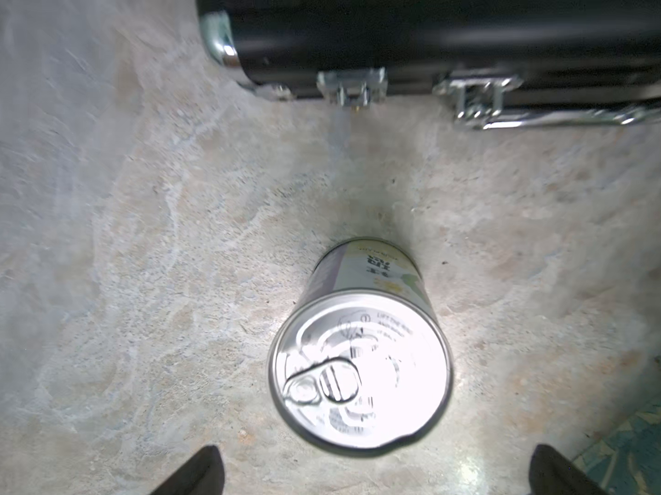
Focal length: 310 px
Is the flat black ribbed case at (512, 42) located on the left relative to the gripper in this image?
nope

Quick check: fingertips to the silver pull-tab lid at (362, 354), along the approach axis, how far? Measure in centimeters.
3.4 centimeters

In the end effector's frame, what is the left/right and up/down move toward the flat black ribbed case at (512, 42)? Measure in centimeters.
right: 4.7 centimeters, up: 10.9 centimeters

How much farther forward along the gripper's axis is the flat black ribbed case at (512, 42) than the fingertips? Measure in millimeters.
67 millimeters

